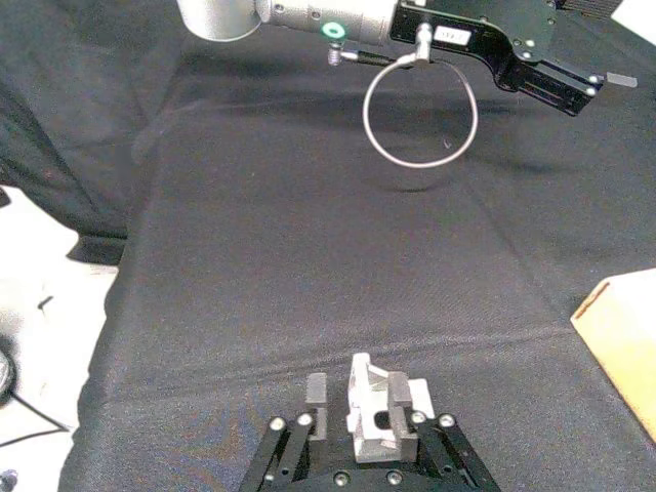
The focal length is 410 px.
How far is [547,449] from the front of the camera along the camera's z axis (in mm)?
188

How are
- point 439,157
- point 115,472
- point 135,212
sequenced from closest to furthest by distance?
point 115,472 → point 135,212 → point 439,157

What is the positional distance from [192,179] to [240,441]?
196mm

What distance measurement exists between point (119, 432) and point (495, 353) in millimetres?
195

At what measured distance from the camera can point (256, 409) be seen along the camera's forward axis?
197 millimetres

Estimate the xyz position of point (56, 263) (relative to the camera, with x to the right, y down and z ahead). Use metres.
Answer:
(-0.792, 0.050, 1.173)

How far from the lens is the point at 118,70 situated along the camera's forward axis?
0.81 m

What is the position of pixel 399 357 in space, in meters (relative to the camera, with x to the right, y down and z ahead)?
(0.039, 0.060, 0.217)

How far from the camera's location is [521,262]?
26.4 cm

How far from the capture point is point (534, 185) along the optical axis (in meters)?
0.32

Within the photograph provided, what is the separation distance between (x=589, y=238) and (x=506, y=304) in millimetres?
96

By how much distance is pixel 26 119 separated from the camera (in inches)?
33.08

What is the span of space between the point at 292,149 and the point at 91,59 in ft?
2.25

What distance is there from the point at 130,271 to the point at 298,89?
0.795ft

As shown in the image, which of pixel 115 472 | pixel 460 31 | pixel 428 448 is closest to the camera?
pixel 428 448

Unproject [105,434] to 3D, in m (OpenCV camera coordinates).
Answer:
(-0.104, 0.088, 0.188)

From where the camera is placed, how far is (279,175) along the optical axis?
312 millimetres

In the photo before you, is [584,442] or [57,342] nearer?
[584,442]

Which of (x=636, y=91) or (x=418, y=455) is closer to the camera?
(x=418, y=455)

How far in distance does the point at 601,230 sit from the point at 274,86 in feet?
1.02

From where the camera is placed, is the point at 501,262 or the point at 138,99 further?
the point at 138,99

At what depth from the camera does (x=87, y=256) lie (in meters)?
1.18

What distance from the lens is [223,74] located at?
16.23 inches
